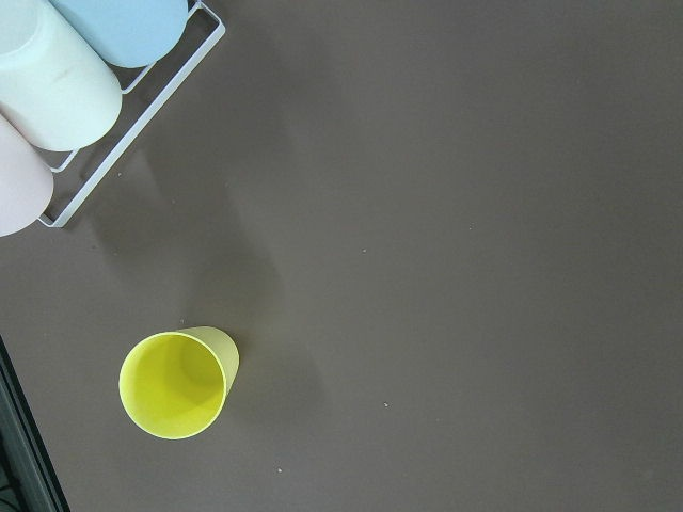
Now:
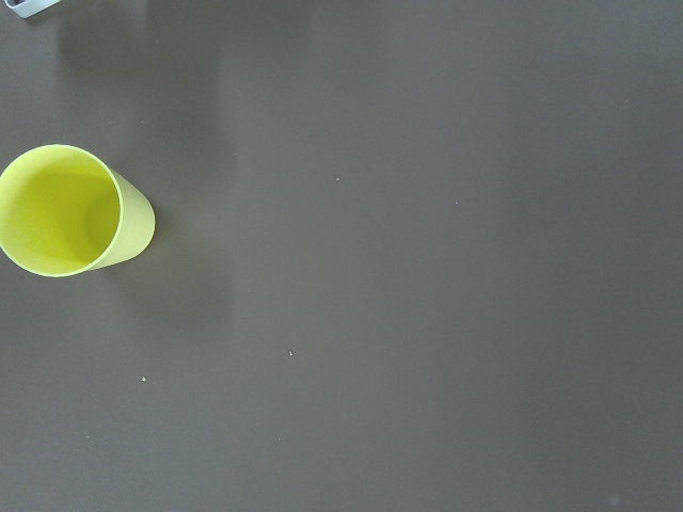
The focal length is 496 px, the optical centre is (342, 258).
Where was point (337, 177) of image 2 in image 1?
[364, 249]
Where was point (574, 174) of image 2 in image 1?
[559, 163]
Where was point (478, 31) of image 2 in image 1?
[430, 78]
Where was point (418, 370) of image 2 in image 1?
[494, 377]
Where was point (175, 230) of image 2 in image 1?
[254, 345]
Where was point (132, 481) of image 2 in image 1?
out of view
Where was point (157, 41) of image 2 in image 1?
[174, 201]
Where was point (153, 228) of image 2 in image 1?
[237, 352]
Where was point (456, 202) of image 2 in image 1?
[469, 228]
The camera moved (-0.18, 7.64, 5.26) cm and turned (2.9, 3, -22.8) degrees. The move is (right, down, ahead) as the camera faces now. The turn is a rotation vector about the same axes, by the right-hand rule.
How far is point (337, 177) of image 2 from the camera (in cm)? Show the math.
In image 1: (364, 249)
Lens distortion: small
With the camera's turn undone = (364, 249) rotated by (-2.9, -3, 22.8) degrees = (336, 278)
Parallax in y = 278 − 177 = 101 px
Pixels from centre = 278 − 258 = 20 px
Depth = (focal length × move down − pixels from centre × move ahead) / parallax = (496 × 7.64 − 20 × 5.26) / 101 = (3789.44 − 105.2) / 101 = 3684.24 / 101 = 36.5 cm
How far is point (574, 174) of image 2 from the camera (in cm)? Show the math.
In image 1: (559, 163)
Lens distortion: small
With the camera's turn undone = (559, 163) rotated by (-2.9, -3, 22.8) degrees = (543, 274)
Parallax in y = 274 − 174 = 100 px
Pixels from centre = 274 − 258 = 16 px
Depth = (focal length × move down − pixels from centre × move ahead) / parallax = (496 × 7.64 − 16 × 5.26) / 100 = (3789.44 − 84.16) / 100 = 3705.28 / 100 = 37.1 cm
